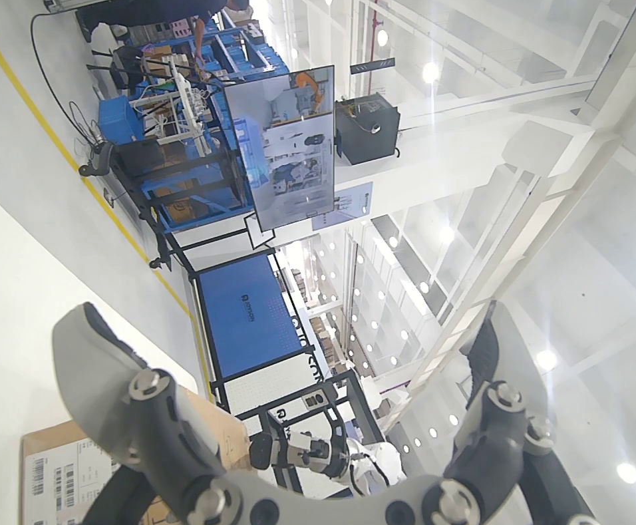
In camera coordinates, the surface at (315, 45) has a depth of 547.6cm.
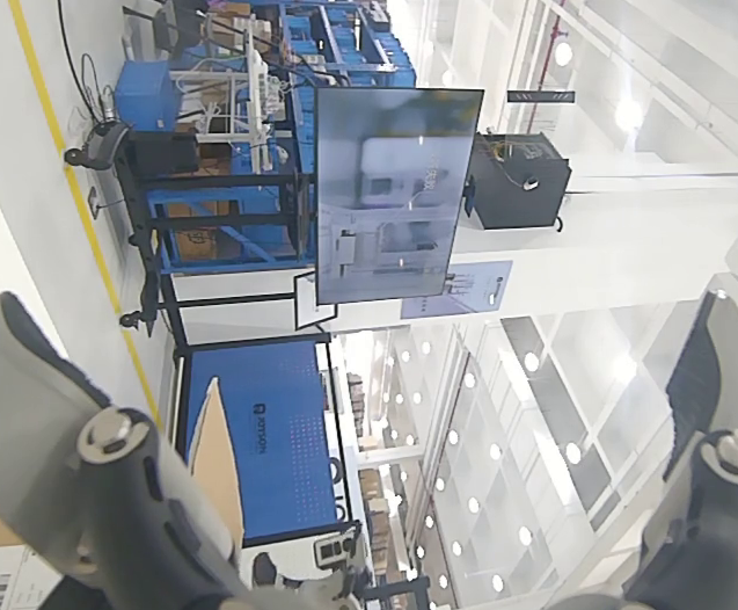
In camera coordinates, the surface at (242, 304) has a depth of 428.3cm.
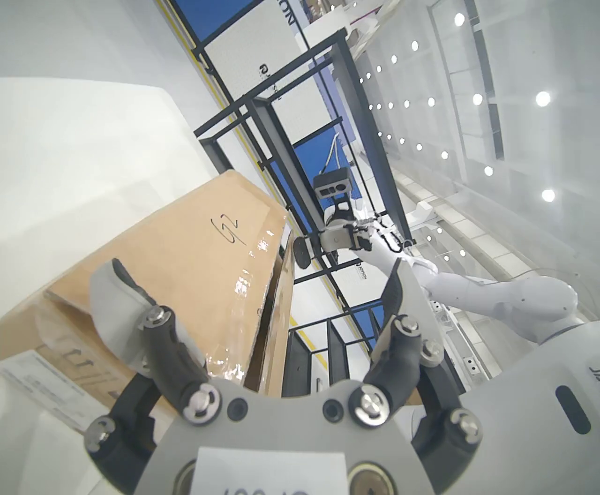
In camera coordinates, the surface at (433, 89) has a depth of 416.8cm.
